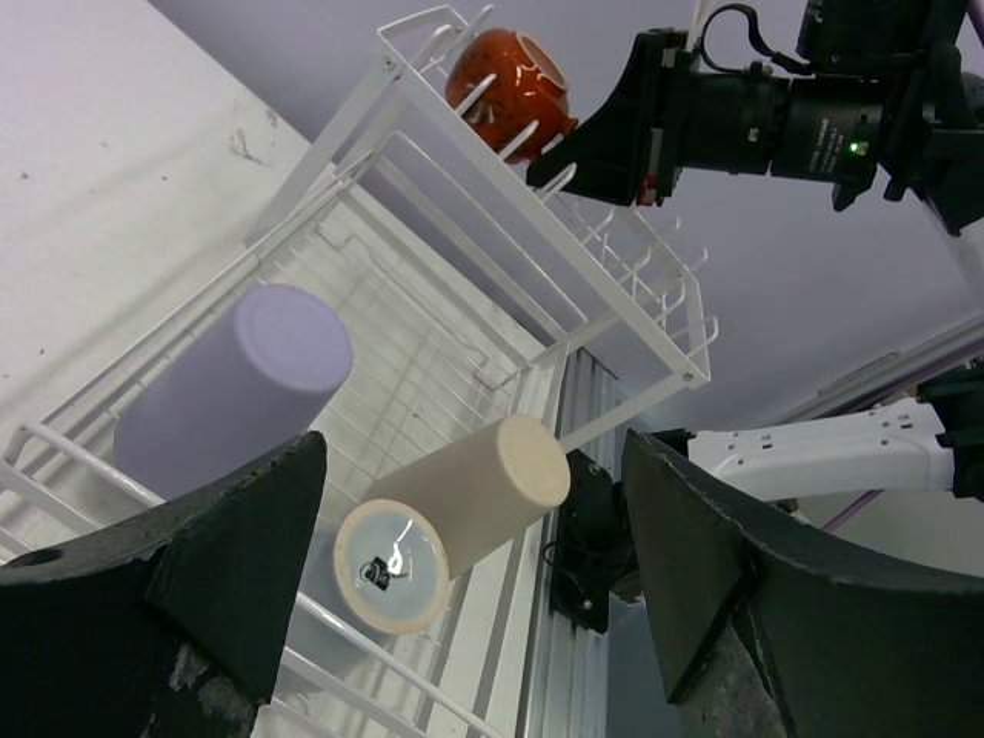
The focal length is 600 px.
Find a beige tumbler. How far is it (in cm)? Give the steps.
Position in the image: (483, 488)
Edges: (446, 447), (509, 538)
Size in the image = √((509 − 446)² + (538 − 447)²) = 111 px
Physical size ≈ 6.7 cm
Distance = focal length × physical size ÷ size in the image = 600 × 6.7 ÷ 111 = 36.2 cm
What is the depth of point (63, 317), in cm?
38.2
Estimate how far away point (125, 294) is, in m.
0.420
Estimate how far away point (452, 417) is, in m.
0.597
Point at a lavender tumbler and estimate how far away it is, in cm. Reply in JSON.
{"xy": [248, 388], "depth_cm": 26.3}
